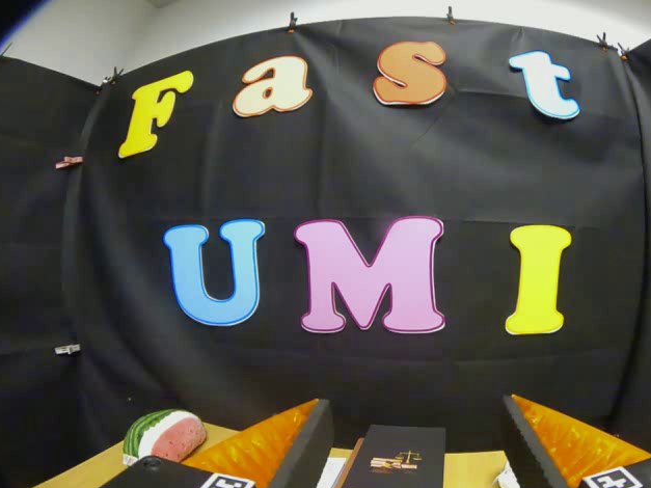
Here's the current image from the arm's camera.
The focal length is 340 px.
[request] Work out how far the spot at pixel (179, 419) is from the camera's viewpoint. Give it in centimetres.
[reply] Approximately 69.5 centimetres
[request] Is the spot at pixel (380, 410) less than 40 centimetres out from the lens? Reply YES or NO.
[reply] NO
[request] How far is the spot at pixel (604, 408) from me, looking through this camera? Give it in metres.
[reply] Approximately 0.639 metres
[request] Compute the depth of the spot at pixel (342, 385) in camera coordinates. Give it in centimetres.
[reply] Approximately 83.0 centimetres
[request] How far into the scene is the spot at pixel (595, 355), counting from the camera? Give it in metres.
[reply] Approximately 0.667 metres
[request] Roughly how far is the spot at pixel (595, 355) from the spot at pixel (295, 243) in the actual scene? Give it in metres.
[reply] Approximately 0.899 metres
